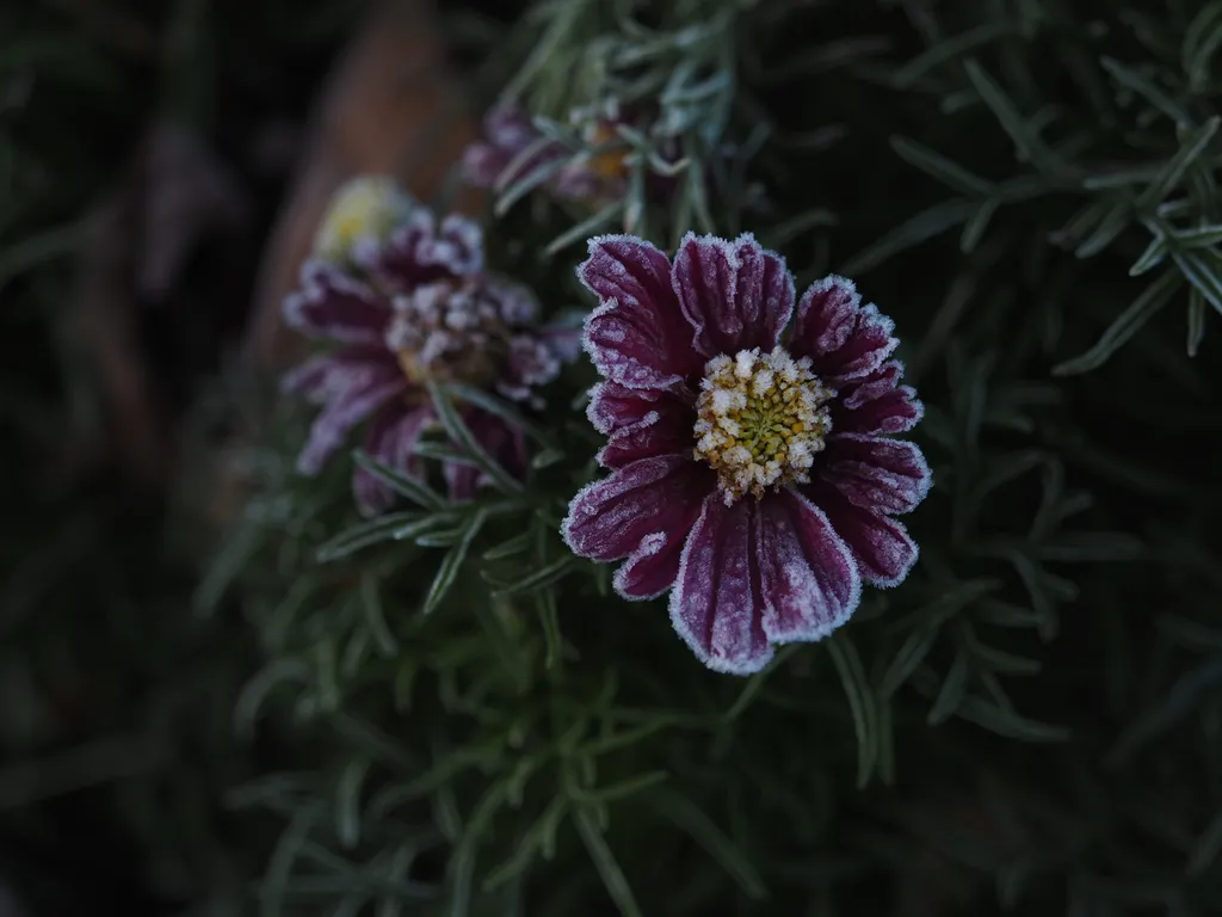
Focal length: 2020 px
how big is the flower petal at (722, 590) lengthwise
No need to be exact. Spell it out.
Two centimetres.
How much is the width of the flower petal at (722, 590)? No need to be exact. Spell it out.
One centimetre.
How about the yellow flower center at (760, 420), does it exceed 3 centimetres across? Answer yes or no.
No.
